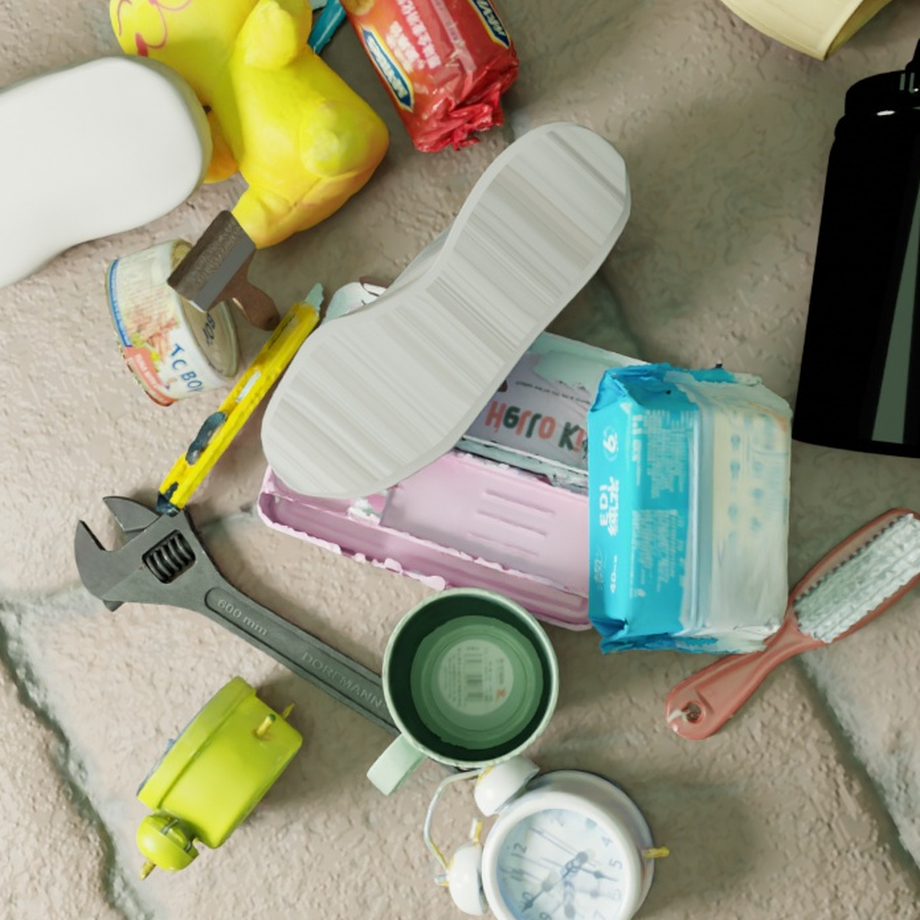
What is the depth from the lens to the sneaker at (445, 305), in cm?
63.4
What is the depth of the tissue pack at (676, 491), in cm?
60.5
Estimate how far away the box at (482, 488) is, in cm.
66.4
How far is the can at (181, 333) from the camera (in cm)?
67.1
